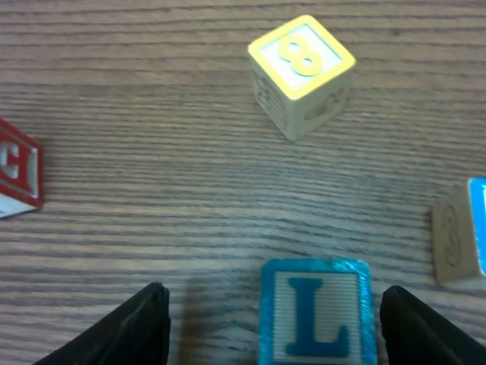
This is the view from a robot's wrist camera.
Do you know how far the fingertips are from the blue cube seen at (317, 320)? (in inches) Approximately 0.5 inches
